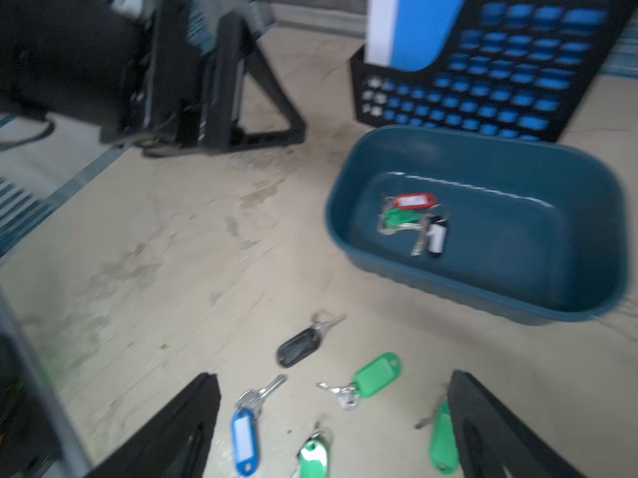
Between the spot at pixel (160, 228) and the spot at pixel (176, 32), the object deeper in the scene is the spot at pixel (160, 228).
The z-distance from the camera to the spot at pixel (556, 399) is twenty-one centimetres.
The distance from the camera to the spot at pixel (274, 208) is thirty-eight centimetres.
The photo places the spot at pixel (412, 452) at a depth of twenty-two centimetres.
